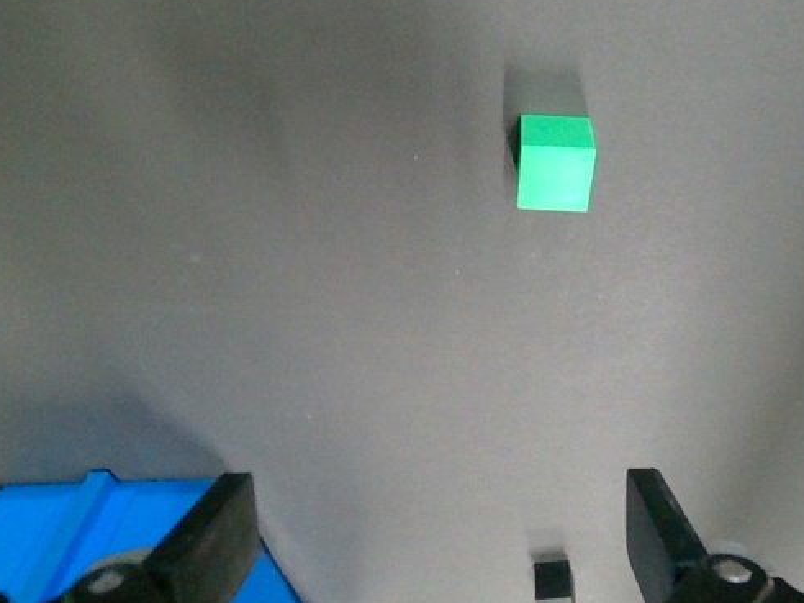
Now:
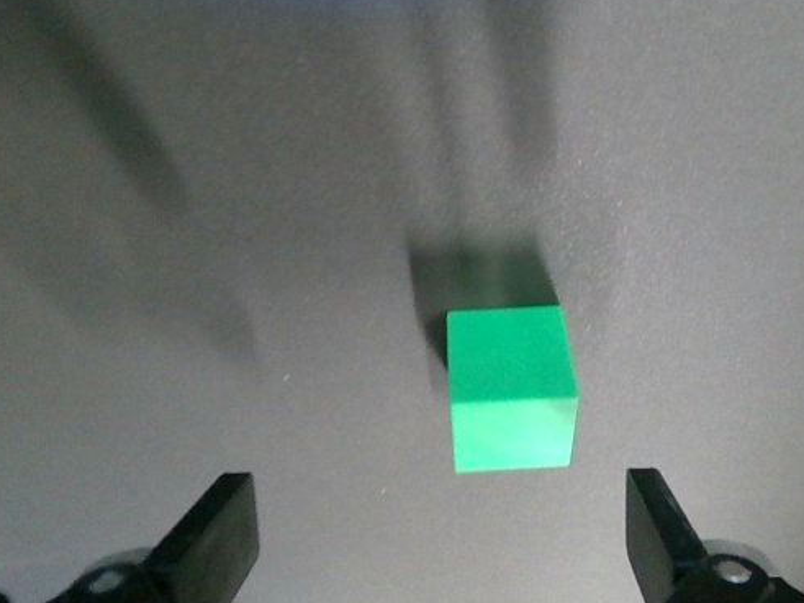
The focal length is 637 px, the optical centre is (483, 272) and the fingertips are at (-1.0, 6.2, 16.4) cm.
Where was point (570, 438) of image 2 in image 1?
[590, 185]
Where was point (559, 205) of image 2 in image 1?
[596, 45]
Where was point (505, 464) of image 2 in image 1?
[547, 206]
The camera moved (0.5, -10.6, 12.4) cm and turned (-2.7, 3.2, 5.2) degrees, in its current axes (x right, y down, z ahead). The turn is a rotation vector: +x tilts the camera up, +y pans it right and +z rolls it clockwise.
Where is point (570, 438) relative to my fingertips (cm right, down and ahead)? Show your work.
In image 1: (590, 185)
Lens distortion: small
With the camera's turn undone = (590, 185) rotated by (2.7, -3.2, -5.2) degrees = (545, 147)
Shift in y = 147 − 438 = -291 px
Pixels from centre = 147 − 272 = -125 px
Depth = (focal length × move down − pixels from centre × move ahead) ÷ shift = (637 × (-10.6) − (-125) × 12.4) ÷ (-291) = (-6752.2 − (-1550)) ÷ (-291) = -5202.2 ÷ (-291) = 17.9 cm
Right of the camera = (x − centre x) × depth ÷ focal length = (570 − 483) × 17.9 ÷ 637 = 2.4 cm
Down from the camera = (y − centre y) × depth ÷ focal length = (438 − 272) × 17.9 ÷ 637 = 4.7 cm
Offset = (right, down, depth) − fingertips = (2.4, 4.7, 17.9) − (-1.0, 6.2, 16.4) = (3.4, -1.5, 1.5) cm
Between the fingers? no
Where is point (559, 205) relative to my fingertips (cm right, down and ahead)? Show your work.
In image 1: (596, 45)
Lens distortion: small
With the camera's turn undone = (596, 45) rotated by (2.7, -3.2, -5.2) degrees = (539, 5)
Shift in y = 5 − 205 = -200 px
Pixels from centre = 5 − 272 = -267 px
Depth = (focal length × move down − pixels from centre × move ahead) ÷ shift = (637 × (-10.6) − (-267) × 12.4) ÷ (-200) = (-6752.2 − (-3310.8)) ÷ (-200) = -3441.4 ÷ (-200) = 17.2 cm
Right of the camera = (x − centre x) × depth ÷ focal length = (559 − 483) × 17.2 ÷ 637 = 2.1 cm
Down from the camera = (y − centre y) × depth ÷ focal length = (205 − 272) × 17.2 ÷ 637 = -1.8 cm
Offset = (right, down, depth) − fingertips = (2.1, -1.8, 17.2) − (-1.0, 6.2, 16.4) = (3.1, -8.0, 0.8) cm
Between the fingers? no
